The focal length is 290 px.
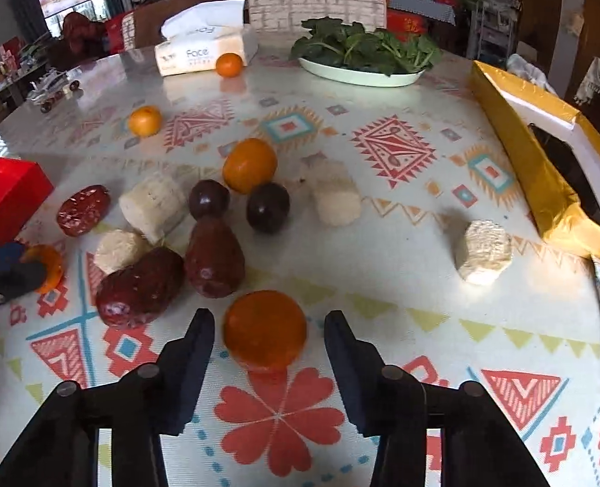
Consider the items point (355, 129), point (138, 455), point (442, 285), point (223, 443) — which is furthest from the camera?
point (355, 129)

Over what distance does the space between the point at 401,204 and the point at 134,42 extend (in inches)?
42.88

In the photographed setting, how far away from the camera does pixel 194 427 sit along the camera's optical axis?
10.0 centimetres

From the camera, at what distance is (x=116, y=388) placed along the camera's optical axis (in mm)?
63

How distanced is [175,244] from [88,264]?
0.07m

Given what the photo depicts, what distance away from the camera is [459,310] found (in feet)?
0.44

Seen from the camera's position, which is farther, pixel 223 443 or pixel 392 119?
pixel 392 119

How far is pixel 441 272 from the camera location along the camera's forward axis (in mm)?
148

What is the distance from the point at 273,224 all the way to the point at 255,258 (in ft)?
0.07

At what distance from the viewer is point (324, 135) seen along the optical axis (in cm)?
22.8

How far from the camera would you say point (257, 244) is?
0.16 metres

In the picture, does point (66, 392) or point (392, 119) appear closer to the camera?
point (66, 392)

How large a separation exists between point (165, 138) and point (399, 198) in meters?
0.21

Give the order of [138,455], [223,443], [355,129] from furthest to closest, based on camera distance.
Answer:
[355,129] > [223,443] > [138,455]

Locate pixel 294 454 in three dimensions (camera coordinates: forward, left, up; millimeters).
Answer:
(95, -1, -87)

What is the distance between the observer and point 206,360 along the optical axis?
0.10m

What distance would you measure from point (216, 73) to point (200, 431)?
0.41m

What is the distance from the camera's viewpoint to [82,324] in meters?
0.13

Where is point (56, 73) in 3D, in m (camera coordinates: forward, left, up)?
(0.561, 0.788, 0.579)

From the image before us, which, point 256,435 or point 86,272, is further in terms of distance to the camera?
point 86,272

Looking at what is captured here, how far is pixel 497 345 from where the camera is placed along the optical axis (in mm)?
120

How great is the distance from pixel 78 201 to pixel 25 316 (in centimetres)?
9.3

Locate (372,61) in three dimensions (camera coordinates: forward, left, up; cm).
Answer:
(26.7, -8.7, 20.1)
